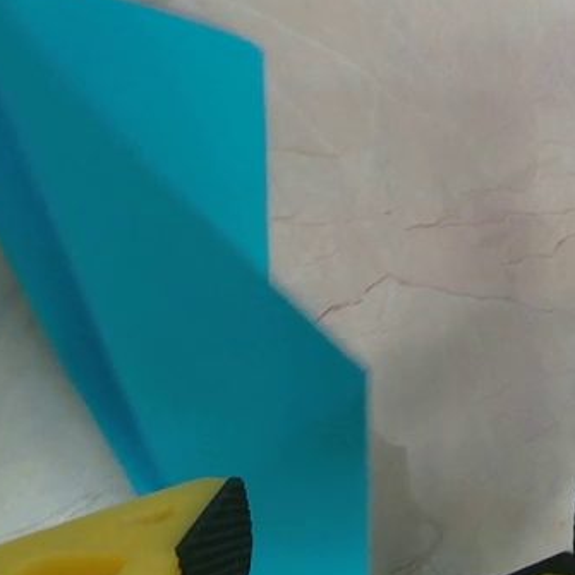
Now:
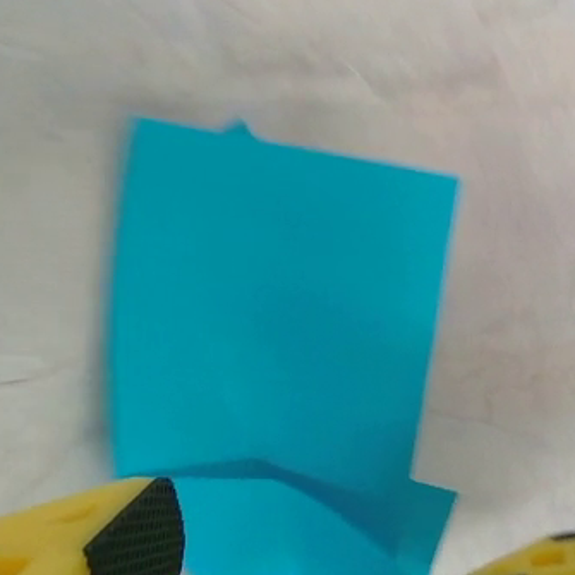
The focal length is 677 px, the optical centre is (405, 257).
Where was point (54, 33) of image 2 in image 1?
out of view
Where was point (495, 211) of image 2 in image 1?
[515, 38]
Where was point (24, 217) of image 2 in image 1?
out of view
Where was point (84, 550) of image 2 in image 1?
on the gripper
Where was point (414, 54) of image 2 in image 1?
out of view
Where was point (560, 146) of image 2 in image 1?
out of view
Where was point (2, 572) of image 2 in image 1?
on the gripper
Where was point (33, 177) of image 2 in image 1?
out of view
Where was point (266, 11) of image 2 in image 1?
out of view
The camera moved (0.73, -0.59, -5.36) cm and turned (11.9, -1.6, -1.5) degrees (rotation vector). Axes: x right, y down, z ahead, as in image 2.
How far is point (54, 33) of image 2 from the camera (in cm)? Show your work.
In image 1: out of view, so can't triangulate
Depth ≈ 17.7 cm
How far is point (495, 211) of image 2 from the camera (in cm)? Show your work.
In image 1: (515, 38)
Lens distortion: small
With the camera's turn undone = (515, 38) rotated by (-11.9, 1.6, 1.5) degrees = (533, 188)
Disparity in x = 533 - 495 = 38 px
Pixels from centre = 533 - 405 = 128 px
Depth = (focal length * move right - pixels from centre * move ahead) / disparity = (677 * 0.73 - 128 * (-5.36)) / 38 = (494.21 - (-686.08)) / 38 = 1180.29 / 38 = 31.1 cm
